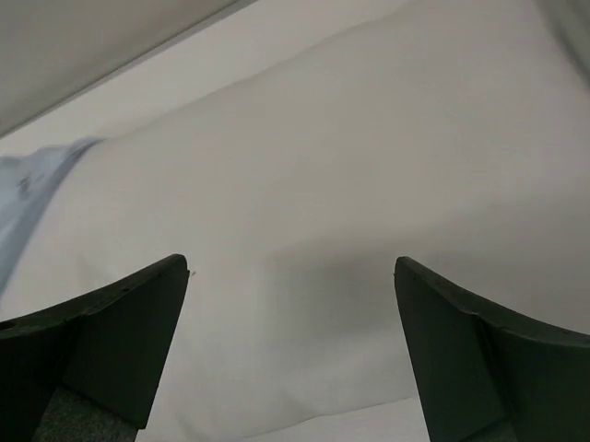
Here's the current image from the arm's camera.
Judging by eye, the spot at (100, 126) is 510 millimetres from the camera.
The scene depth at the spot at (30, 108) is 541 millimetres.
From the viewpoint of this photo, the spot at (115, 388) is 95 millimetres away.
The camera is separated from the spot at (522, 374) by 63 millimetres.
From the viewpoint of this photo, the spot at (405, 270) is 136 millimetres away.
